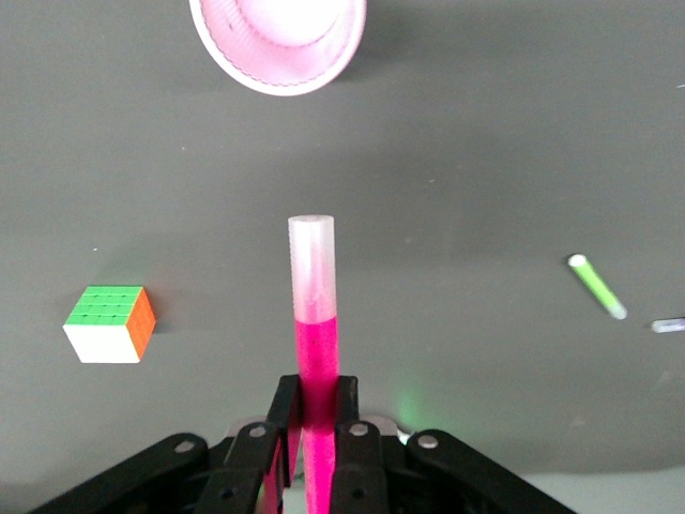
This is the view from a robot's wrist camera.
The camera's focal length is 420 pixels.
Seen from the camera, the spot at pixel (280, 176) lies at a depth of 0.38 m.
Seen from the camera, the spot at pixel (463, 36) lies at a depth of 0.32 m.
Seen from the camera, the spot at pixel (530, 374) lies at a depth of 0.60 m.
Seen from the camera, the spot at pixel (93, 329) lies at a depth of 0.41 m.
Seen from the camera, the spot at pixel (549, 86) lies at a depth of 0.34 m.
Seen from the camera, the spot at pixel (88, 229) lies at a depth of 0.41 m.
